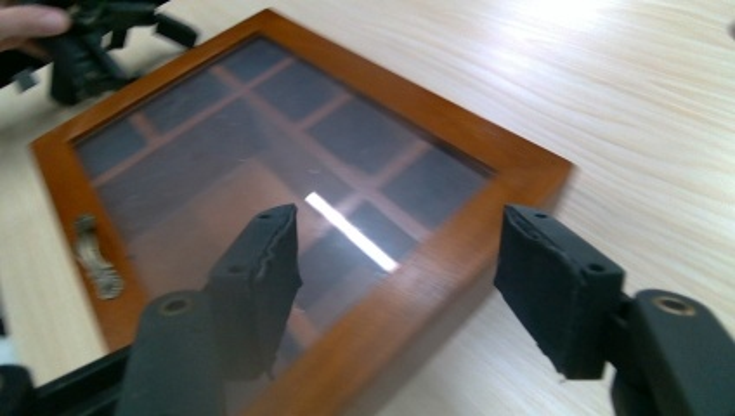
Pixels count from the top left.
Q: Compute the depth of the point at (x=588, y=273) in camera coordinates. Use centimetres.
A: 6.9
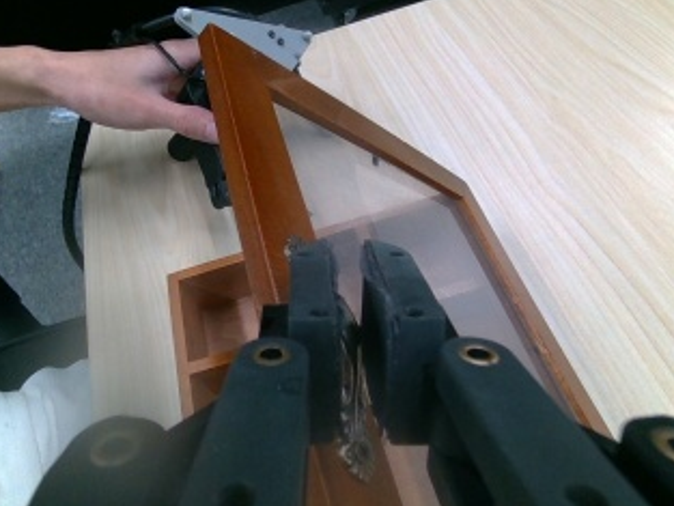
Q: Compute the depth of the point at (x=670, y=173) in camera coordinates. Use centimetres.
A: 36.8
